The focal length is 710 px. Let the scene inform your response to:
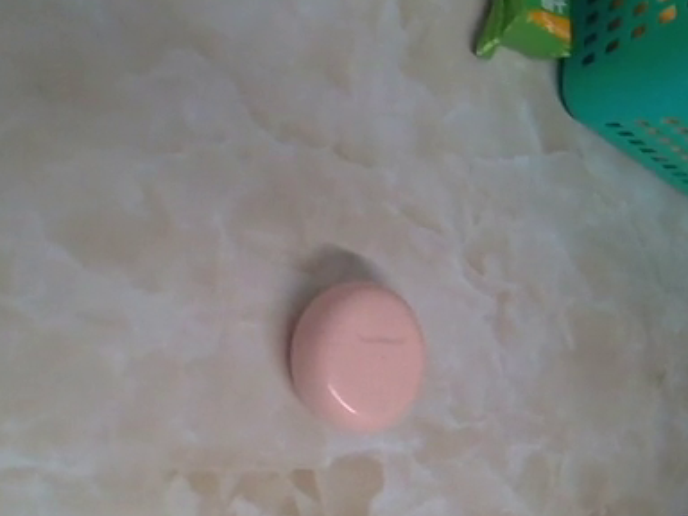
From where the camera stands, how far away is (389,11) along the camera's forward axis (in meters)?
0.273

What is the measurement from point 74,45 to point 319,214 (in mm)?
93

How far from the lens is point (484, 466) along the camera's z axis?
0.921ft

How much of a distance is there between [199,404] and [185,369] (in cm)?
1.1

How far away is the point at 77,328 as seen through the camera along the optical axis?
0.185 metres

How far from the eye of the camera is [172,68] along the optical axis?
8.35 inches

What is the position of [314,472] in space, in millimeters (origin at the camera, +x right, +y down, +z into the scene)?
(-10, 70, 228)

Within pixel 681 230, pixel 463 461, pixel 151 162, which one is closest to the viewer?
pixel 151 162

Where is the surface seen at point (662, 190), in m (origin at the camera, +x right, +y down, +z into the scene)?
(0.175, -0.037, 0.396)

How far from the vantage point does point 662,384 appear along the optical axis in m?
0.376

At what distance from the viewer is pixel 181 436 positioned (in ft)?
0.657

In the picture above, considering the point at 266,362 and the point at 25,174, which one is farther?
the point at 266,362

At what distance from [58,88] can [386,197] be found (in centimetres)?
12.1

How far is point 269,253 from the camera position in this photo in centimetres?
22.7

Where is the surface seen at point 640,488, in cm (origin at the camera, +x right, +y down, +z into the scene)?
(14.8, 11.5, 35.3)

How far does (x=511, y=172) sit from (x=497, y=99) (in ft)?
0.105

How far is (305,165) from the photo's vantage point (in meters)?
0.240

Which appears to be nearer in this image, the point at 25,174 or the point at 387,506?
the point at 25,174

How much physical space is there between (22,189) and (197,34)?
74mm

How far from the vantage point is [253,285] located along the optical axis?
22.2 cm

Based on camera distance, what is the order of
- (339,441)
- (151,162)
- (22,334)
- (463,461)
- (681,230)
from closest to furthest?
(22,334) → (151,162) → (339,441) → (463,461) → (681,230)

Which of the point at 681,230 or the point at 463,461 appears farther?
the point at 681,230

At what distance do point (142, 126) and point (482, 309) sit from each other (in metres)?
0.155
